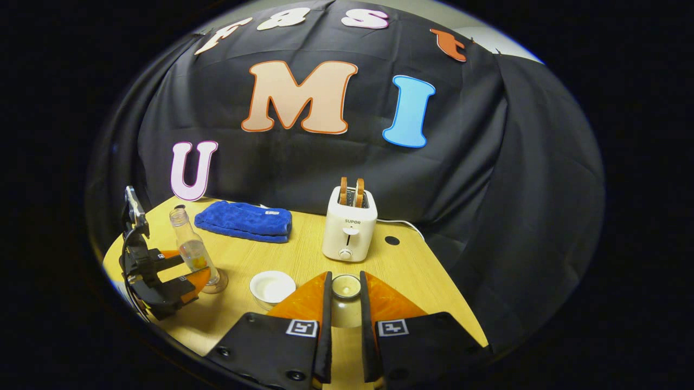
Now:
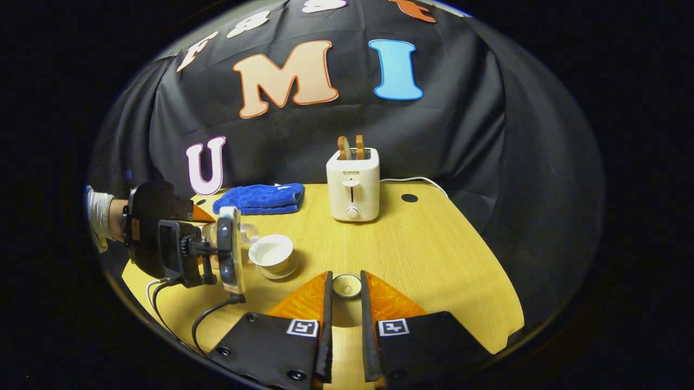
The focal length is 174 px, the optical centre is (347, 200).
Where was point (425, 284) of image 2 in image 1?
hidden
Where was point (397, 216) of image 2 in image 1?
[381, 258]
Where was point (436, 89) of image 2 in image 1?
[440, 139]
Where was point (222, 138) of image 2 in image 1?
[215, 144]
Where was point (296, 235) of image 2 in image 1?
[288, 267]
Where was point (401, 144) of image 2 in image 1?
[393, 190]
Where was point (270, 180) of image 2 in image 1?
[255, 199]
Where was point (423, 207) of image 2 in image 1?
[404, 250]
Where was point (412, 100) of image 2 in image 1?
[415, 148]
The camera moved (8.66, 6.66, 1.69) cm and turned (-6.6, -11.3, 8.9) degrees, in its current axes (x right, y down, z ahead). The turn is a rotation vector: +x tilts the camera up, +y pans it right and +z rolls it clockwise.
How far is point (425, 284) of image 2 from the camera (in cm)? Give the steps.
Match in image 1: hidden, so can't triangulate
Depth: about 24.3 cm
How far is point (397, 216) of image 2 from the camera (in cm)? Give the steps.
Match in image 1: (381, 258)
Lens distortion: too large to triangulate
Depth: about 45.4 cm
